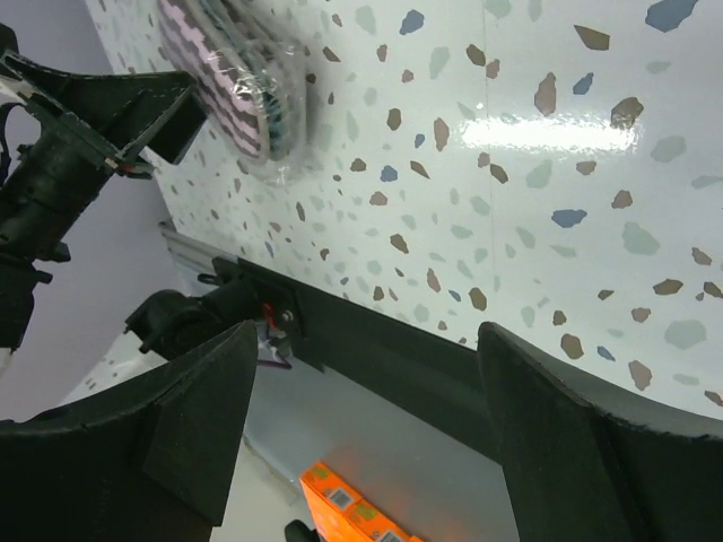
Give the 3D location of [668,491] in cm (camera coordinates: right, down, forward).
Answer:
(3.8, 2.7, 5.6)

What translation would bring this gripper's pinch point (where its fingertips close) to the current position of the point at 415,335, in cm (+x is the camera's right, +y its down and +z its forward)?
(4.1, 3.4, 24.7)

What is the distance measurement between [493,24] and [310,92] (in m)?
0.17

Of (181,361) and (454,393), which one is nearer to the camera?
(181,361)

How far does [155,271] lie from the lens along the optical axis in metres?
0.78

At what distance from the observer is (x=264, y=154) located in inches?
13.86

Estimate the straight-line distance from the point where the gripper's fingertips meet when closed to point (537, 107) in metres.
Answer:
0.16

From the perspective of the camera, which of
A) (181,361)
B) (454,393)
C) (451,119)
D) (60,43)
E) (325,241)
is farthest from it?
(60,43)

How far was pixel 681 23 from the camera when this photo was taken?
177 mm

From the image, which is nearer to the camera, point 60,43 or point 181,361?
point 181,361

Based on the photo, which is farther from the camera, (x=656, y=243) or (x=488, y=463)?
(x=488, y=463)

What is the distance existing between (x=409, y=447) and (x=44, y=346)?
59.2 cm

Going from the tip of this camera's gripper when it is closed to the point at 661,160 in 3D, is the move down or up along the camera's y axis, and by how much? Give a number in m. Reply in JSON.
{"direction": "up", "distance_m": 0.072}

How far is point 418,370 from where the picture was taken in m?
0.41

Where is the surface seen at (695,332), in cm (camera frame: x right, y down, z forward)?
(16.8, 2.8, 22.7)

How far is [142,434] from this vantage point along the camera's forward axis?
2.89 inches

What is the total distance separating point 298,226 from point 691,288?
13.27 inches

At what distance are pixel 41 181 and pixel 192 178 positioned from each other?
252 millimetres

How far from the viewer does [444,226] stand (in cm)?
31.6

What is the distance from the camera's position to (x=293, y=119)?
339 millimetres

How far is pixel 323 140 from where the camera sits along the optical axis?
0.37 metres

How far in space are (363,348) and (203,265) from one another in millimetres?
362

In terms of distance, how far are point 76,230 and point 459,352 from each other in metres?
0.63

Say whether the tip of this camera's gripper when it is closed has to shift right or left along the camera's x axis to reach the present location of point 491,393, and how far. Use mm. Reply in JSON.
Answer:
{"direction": "right", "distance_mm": 37}

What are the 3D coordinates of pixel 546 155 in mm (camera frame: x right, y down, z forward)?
(96, -67, 241)

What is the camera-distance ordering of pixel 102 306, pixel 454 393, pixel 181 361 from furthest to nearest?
pixel 102 306 → pixel 454 393 → pixel 181 361

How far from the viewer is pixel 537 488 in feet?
0.31
